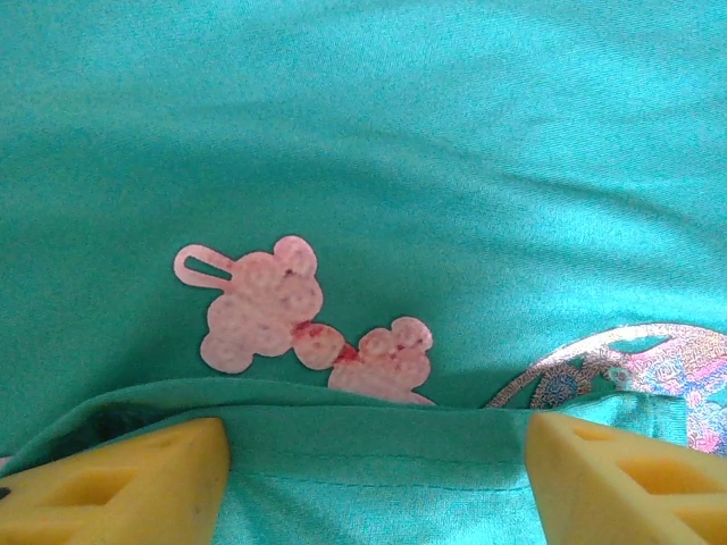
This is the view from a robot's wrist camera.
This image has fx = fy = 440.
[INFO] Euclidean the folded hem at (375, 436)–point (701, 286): 9.5 cm.
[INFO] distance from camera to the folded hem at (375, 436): 9.5 cm.
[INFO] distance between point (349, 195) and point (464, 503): 7.4 cm.
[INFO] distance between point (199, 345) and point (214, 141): 4.3 cm.
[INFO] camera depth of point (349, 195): 9.6 cm.
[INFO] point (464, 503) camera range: 9.9 cm.
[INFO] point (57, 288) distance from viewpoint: 8.6 cm.
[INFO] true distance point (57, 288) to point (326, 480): 6.7 cm.
